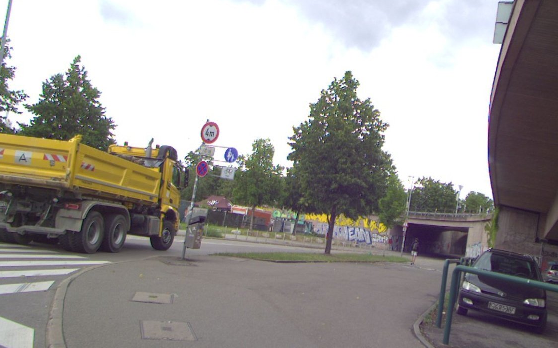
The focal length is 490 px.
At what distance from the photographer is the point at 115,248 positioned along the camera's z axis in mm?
14009

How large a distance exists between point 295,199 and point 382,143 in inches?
1433

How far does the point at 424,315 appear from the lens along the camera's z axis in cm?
805

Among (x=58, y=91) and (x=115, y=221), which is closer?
(x=115, y=221)

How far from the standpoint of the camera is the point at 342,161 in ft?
77.6

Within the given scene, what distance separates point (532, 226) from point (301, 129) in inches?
935

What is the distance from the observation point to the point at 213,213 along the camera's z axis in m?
54.4

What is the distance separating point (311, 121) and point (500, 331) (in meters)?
17.0

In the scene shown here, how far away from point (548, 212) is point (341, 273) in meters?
28.2

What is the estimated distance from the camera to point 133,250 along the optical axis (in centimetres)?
1636

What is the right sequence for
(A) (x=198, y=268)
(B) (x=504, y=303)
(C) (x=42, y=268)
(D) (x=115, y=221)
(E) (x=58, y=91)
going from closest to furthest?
(B) (x=504, y=303)
(C) (x=42, y=268)
(A) (x=198, y=268)
(D) (x=115, y=221)
(E) (x=58, y=91)

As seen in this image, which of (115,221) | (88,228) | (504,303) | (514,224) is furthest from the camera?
(514,224)

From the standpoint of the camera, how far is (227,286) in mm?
9100

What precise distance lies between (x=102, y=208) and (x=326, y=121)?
12413 millimetres

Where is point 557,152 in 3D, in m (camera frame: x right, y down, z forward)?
(12.69, -0.97, 21.56)

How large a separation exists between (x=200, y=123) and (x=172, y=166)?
520 centimetres

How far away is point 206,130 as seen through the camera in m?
13.6

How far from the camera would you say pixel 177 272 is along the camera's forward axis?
1049 cm

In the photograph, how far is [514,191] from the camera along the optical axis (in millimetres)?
32820

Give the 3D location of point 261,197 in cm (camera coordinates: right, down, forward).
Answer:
(-176, 247, 5239)

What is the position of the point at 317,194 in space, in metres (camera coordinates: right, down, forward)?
(1.95, 0.99, 24.18)

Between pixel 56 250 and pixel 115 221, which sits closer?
pixel 56 250

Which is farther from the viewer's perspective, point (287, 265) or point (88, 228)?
point (287, 265)
